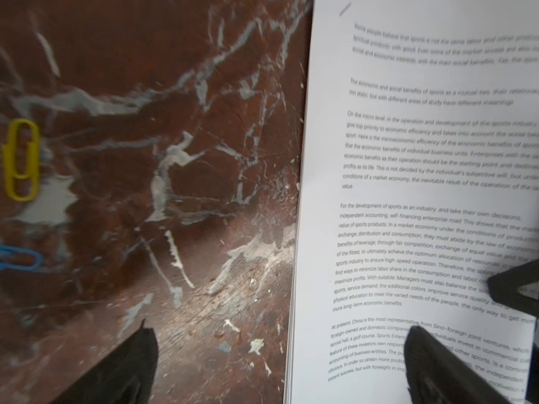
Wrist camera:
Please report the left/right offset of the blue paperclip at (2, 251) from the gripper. Left: 10.4 centimeters.
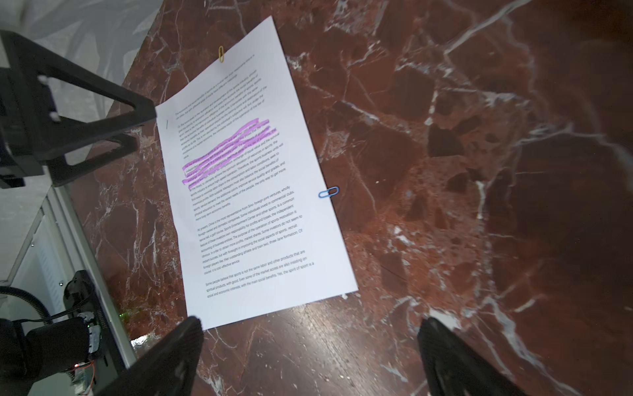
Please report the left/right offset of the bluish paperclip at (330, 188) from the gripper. Right: 1.9 centimeters.
